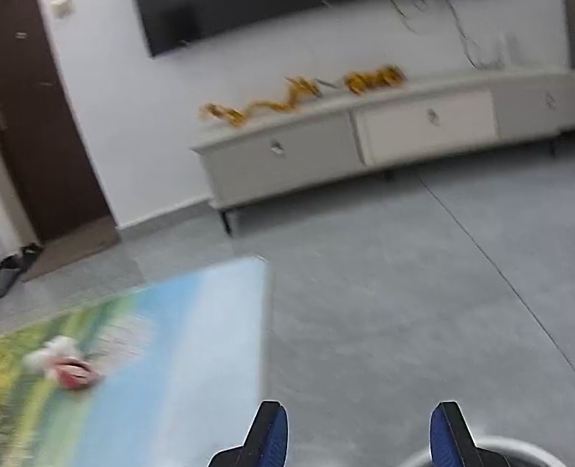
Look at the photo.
(1) If you measured from the camera, would the spot at [522, 273] or the spot at [546, 339] be closer?
Solution: the spot at [546, 339]
(2) Give the depth of the spot at [122, 129] relative to the camera. (in meters) Round it.
Solution: around 2.0 m
(3) Is the spot at [373, 30] more distant from the camera than 1 m? Answer yes or no.
Solution: yes
(4) the depth at the spot at [181, 252]? (in meters) Round it.
Solution: around 1.9 m
(5) Tell me the distance from the viewpoint to the spot at [348, 148]. (in meters) Round it.
Solution: around 1.8 m
